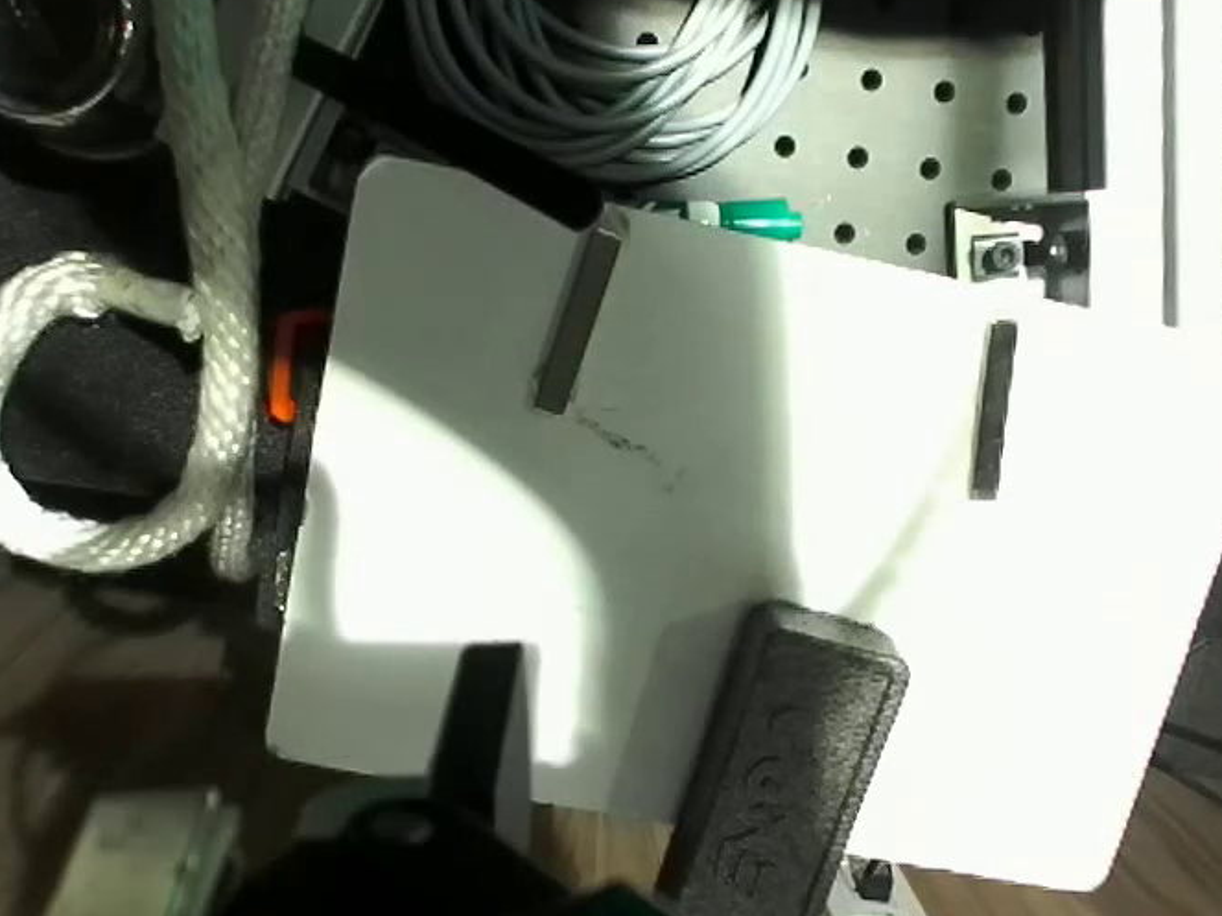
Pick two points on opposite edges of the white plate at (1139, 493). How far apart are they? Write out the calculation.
Physical span ≈ 30.2 cm
Opposite edges: (315, 451), (1196, 625)
Apparent span = √((1196 − 315)² + (625 − 451)²) = 898 px
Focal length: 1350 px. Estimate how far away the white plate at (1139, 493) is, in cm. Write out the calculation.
Depth = focal length × physical span ÷ apparent span = 1350 × 30.2 ÷ 898 = 45.4 cm
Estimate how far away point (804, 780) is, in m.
0.441
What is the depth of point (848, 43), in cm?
45.4
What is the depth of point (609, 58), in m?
0.436
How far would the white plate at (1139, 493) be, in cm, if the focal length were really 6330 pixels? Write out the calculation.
Depth = focal length × physical span ÷ apparent span = 6330 × 30.2 ÷ 898 = 212.9 cm
